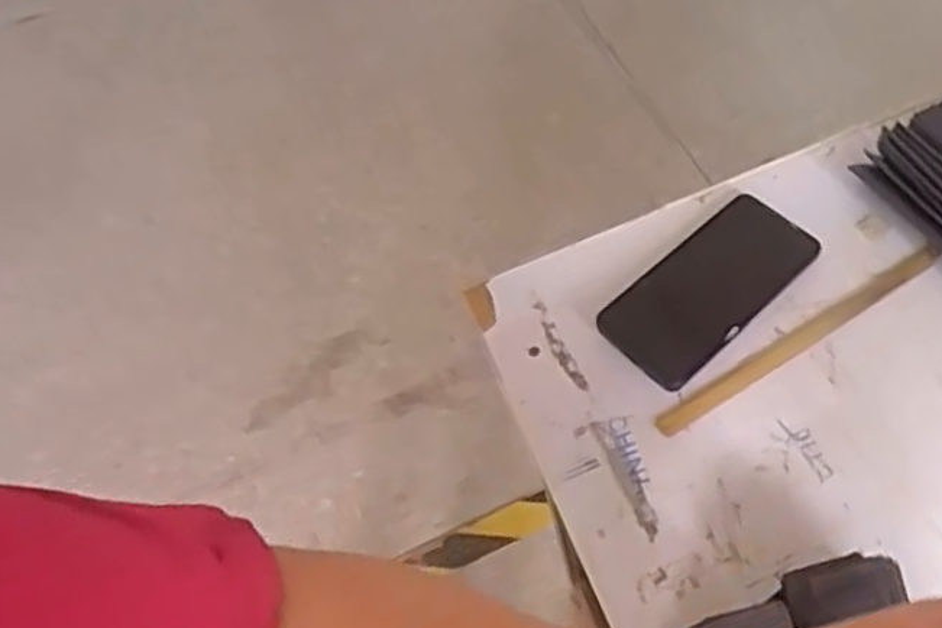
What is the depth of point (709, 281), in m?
0.631
